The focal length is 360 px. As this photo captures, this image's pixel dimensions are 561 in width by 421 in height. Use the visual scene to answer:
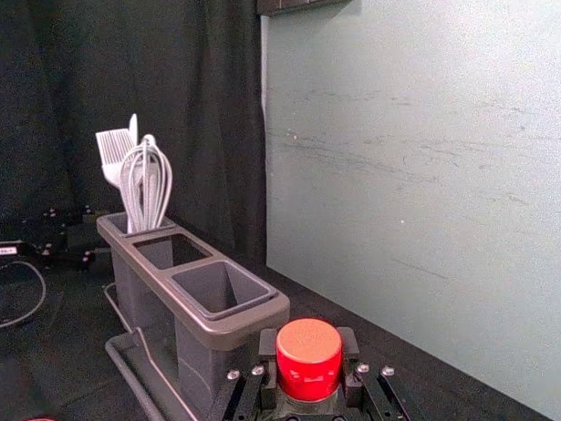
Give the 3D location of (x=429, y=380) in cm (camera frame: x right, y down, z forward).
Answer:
(15.9, 18.2, 38.0)

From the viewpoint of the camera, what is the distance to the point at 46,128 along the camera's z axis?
768 mm

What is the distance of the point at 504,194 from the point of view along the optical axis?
608mm

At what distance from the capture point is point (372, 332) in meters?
0.459

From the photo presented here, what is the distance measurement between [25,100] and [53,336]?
541 millimetres

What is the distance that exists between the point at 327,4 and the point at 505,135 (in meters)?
0.454

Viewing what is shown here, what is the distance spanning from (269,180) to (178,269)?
0.801m

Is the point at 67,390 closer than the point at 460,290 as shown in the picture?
Yes

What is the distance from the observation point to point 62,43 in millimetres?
742

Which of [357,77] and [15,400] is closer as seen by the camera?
[15,400]

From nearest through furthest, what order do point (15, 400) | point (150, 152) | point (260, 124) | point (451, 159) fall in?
point (150, 152) → point (15, 400) → point (451, 159) → point (260, 124)

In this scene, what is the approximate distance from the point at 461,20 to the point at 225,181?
0.684 metres

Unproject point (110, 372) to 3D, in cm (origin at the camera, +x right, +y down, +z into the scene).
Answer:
(-18.1, 17.3, 38.1)

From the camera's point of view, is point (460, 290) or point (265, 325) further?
point (460, 290)

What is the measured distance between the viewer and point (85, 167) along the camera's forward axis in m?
0.847

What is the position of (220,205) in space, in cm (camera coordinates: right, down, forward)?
(-17.8, -1.5, 106.9)

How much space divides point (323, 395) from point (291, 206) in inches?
34.17

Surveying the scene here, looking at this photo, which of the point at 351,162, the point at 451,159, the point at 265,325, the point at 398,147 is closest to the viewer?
the point at 265,325

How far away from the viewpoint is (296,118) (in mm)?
922

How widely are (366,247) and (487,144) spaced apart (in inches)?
13.49

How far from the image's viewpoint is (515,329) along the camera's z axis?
2.093ft

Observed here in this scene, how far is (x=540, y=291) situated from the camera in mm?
598

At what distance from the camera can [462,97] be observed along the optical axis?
0.624m
